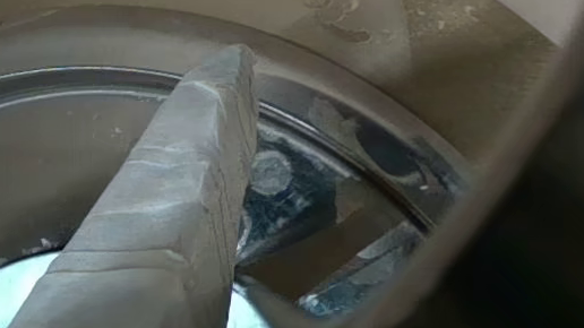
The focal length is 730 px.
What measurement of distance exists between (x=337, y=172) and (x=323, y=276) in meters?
0.036

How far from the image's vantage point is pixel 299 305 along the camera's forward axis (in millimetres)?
195

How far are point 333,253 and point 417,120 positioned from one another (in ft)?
0.158

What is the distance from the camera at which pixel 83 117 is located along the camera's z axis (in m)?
0.199

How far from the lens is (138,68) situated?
179 millimetres

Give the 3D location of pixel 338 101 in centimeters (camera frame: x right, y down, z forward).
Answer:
(1.1, -1.4, 15.9)

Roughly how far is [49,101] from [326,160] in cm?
7.8

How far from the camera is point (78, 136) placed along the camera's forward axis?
204 mm

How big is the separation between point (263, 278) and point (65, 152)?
63 mm

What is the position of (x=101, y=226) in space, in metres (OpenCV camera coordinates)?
(-0.026, 0.009, 0.112)

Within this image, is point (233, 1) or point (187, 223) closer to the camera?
point (187, 223)

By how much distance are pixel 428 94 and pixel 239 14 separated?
0.046 m

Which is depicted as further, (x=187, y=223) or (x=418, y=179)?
(x=418, y=179)

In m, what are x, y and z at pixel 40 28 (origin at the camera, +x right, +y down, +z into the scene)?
(-0.058, -0.032, 0.181)

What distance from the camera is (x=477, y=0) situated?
0.149 meters

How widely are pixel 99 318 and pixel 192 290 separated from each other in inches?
0.53

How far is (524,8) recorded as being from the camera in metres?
0.146

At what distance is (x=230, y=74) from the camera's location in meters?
0.145

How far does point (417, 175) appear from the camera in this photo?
0.156 meters

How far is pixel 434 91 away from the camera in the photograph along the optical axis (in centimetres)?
15.5

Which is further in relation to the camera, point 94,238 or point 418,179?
point 418,179
